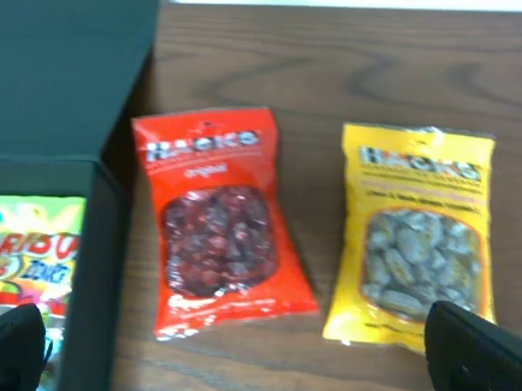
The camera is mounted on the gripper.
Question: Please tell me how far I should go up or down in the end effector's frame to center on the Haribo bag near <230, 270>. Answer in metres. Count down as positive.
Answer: 0.090

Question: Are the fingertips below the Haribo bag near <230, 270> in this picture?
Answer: yes

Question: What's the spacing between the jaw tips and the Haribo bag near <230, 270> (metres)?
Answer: 0.176

